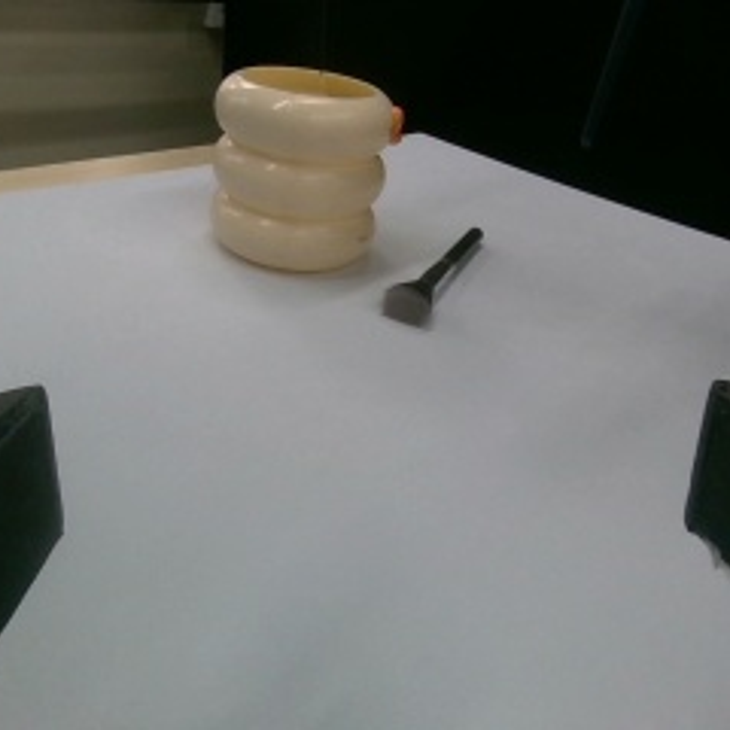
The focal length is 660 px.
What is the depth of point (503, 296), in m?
0.401
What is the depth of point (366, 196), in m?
0.378
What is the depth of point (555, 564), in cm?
22.6
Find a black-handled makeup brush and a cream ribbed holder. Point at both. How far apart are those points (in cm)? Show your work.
Black-handled makeup brush: at (412, 296), depth ≈ 35.0 cm
Cream ribbed holder: at (308, 123), depth ≈ 33.6 cm
Gap across the image ≈ 10.3 cm
Depth gap = 35.0 - 33.6 = 1.4 cm
Total distance = sqrt(gap across the image^2 + depth gap^2) = sqrt(10.3^2 + 1.4^2) = 10.4 cm
